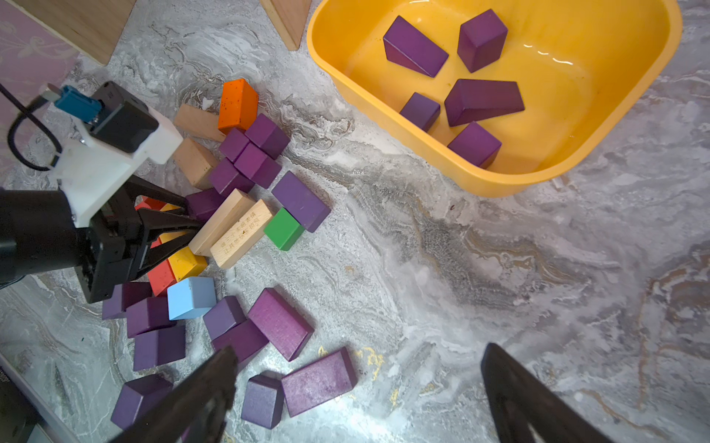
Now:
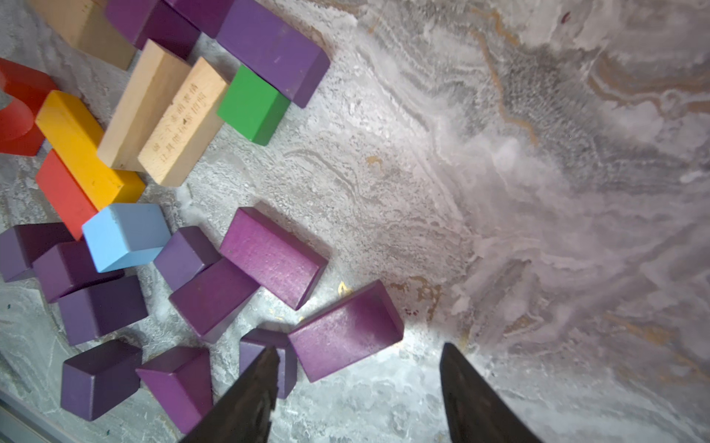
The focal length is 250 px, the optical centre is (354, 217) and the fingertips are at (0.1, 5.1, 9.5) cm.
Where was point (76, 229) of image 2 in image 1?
[158, 289]
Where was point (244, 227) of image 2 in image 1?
[266, 301]
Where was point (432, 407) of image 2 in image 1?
out of view
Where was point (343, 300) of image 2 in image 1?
[320, 358]
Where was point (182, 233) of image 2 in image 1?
[226, 300]
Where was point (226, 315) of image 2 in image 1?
[241, 361]
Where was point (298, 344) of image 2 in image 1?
[286, 386]
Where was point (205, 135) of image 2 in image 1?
[253, 240]
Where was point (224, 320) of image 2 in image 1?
[239, 365]
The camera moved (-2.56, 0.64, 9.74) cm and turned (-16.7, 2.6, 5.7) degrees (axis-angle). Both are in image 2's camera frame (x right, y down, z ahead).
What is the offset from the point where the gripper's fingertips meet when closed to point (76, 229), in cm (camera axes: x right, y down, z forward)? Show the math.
Same point in image 1: (158, 289)
Lens distortion: small
Corrected for the turn = (158, 289) rotated by (16.7, -2.6, -5.7) degrees = (154, 235)
Shift in x = 154 - 76 = 78 px
Pixels from centre = 154 - 354 = -200 px
Depth = (focal length × move right - pixels from centre × move ahead) / shift = (250 × (-2.56) - (-200) × 9.74) / 78 = (-640 - (-1948)) / 78 = 1308 / 78 = 16.8 cm
Right of the camera = (x - centre x) × depth / focal length = (76 - 354) × 16.8 / 250 = -18.7 cm
Down from the camera = (y - centre y) × depth / focal length = (229 - 217) × 16.8 / 250 = 0.8 cm
Offset = (right, down, depth) - fingertips = (-18.7, 0.8, 16.8) - (0.1, 5.1, 9.5) = (-18.8, -4.3, 7.3) cm
Would closing now pinch that exact spot? no
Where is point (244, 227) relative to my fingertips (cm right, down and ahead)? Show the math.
Same point in image 1: (266, 301)
Lens distortion: small, but non-square pixels can throw off triangulation
Depth by eye ≈ 14.4 cm
Right of the camera = (x - centre x) × depth / focal length = (244 - 354) × 14.4 / 250 = -6.3 cm
Down from the camera = (y - centre y) × depth / focal length = (227 - 217) × 14.4 / 250 = 0.6 cm
Offset = (right, down, depth) - fingertips = (-6.3, 0.6, 14.4) - (0.1, 5.1, 9.5) = (-6.4, -4.5, 4.9) cm
Would closing now pinch that exact spot? no
